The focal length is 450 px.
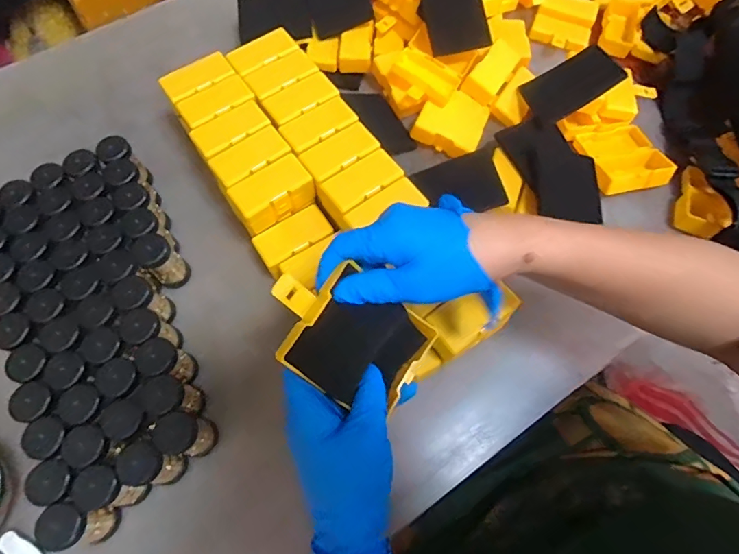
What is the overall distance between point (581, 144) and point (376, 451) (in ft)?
1.509

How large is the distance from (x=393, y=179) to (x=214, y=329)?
9.70 inches

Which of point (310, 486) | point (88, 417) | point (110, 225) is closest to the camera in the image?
point (310, 486)

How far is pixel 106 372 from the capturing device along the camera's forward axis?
40.3 cm

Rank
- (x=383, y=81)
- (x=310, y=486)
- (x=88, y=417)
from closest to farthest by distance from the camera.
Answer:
(x=310, y=486)
(x=88, y=417)
(x=383, y=81)

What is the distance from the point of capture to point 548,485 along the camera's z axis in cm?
40.3

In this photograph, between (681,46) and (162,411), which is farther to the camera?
(681,46)

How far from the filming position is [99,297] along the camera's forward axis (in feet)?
1.415

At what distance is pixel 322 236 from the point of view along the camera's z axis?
0.480m

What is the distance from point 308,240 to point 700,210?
0.455 meters

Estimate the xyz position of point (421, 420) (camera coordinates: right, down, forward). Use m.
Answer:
(0.049, 0.136, 0.424)

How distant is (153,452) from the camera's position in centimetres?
37.5

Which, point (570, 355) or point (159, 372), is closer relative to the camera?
point (159, 372)

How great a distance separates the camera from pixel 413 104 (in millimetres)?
562

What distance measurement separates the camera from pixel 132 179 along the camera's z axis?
479mm

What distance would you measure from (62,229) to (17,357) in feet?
0.436

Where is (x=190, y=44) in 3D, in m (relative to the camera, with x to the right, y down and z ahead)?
(-0.257, -0.335, 0.645)

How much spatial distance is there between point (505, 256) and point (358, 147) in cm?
24.8

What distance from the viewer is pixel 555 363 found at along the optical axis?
1.532 feet

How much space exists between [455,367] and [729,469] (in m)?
0.435

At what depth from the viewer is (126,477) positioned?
0.365 metres

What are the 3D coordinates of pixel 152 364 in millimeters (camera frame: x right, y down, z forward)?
(-193, 78, 398)

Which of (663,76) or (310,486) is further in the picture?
(663,76)
